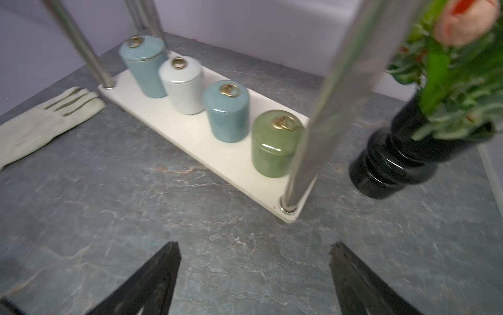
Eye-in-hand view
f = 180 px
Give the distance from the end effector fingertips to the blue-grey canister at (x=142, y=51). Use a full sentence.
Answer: The straight-line distance between the gripper tips and the blue-grey canister at (x=142, y=51) is 14.7 inches.
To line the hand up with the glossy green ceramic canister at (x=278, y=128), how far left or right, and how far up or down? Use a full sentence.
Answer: Pointing the fingers straight at the glossy green ceramic canister at (x=278, y=128) calls for a shift of 1.3 inches to the right and 0.3 inches up.
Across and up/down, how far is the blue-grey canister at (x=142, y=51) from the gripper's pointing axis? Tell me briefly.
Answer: Go 8.0 inches to the left and 3.9 inches up.
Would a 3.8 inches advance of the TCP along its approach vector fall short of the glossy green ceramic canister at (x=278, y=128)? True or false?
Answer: true
